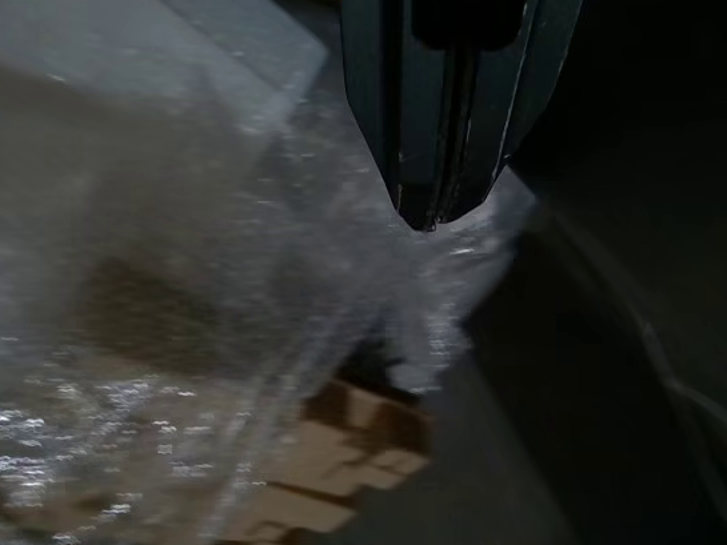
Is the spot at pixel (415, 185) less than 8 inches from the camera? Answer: Yes.
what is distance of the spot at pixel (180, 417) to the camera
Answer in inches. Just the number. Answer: 14.3
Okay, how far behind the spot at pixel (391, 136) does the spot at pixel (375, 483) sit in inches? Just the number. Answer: 18.7
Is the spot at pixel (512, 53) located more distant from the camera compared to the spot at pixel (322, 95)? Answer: No.
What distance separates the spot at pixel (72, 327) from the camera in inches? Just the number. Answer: 13.3
